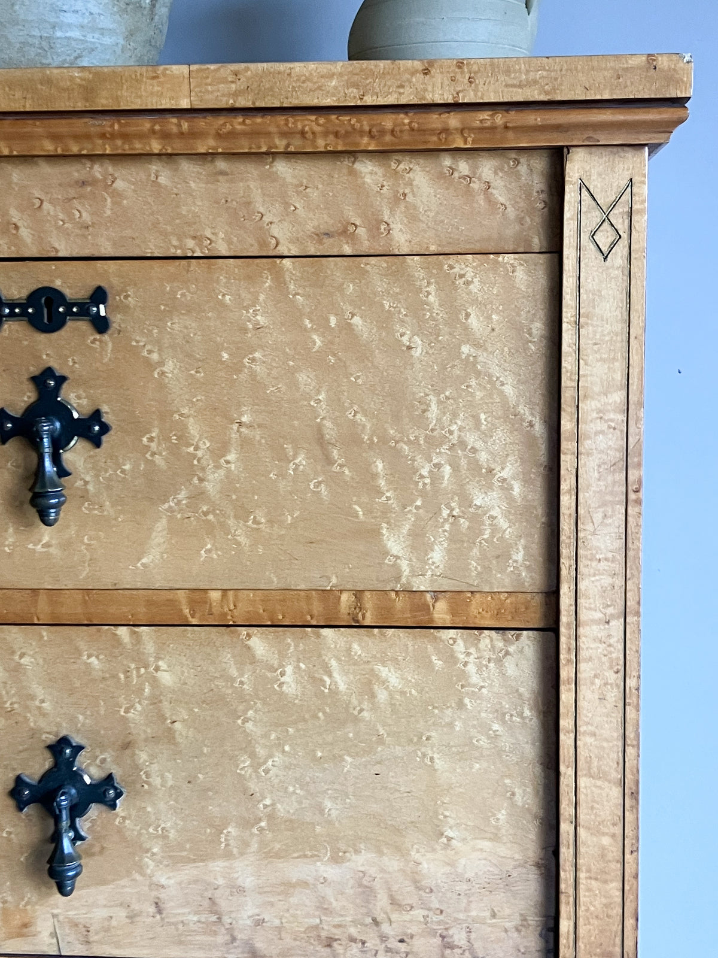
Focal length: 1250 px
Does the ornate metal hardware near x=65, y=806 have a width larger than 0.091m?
No

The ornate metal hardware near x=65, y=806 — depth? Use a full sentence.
From the viewpoint of this photo, the ornate metal hardware near x=65, y=806 is 0.731m away.

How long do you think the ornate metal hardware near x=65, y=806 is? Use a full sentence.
In the real world, the longest dimension of the ornate metal hardware near x=65, y=806 is about 0.095m.

